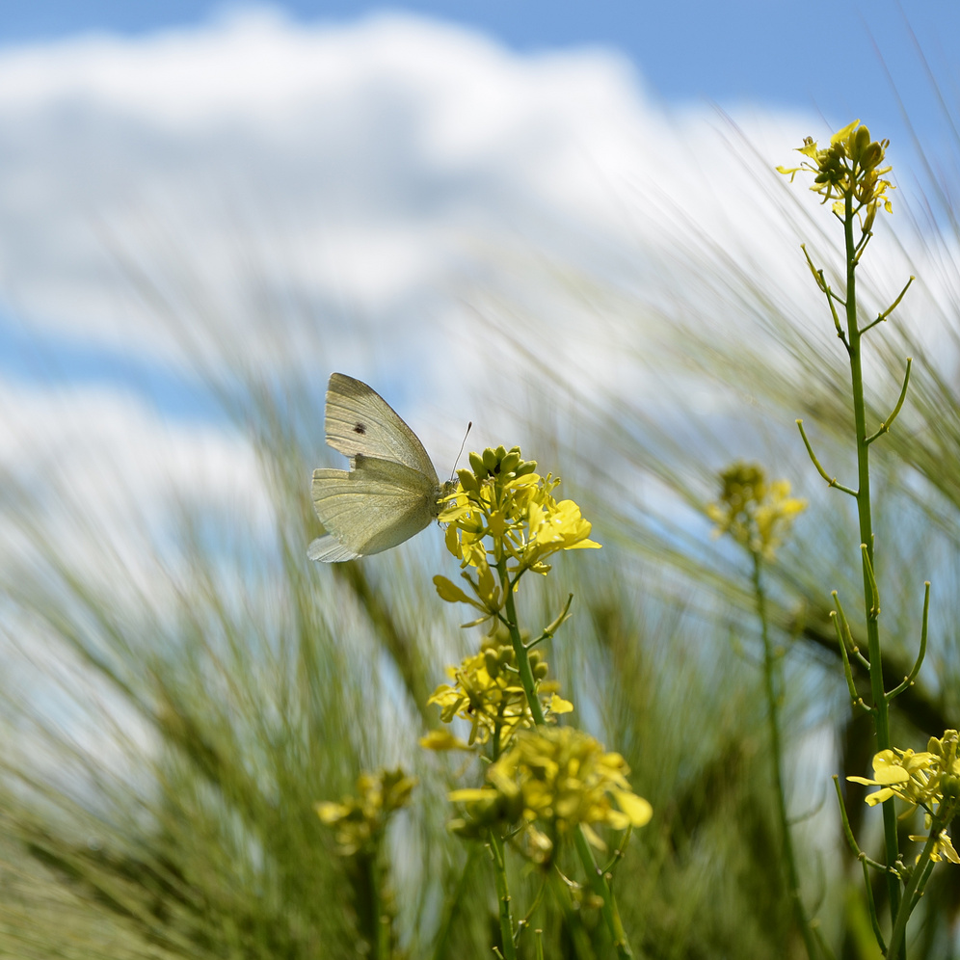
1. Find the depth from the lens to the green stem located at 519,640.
24.8 cm
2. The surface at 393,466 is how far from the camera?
35.2 cm
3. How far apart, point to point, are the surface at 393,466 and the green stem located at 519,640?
11.1 cm
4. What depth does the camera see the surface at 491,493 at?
26.3 cm
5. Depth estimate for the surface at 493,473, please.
26.5 cm
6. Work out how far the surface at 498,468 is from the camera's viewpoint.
26.3 cm
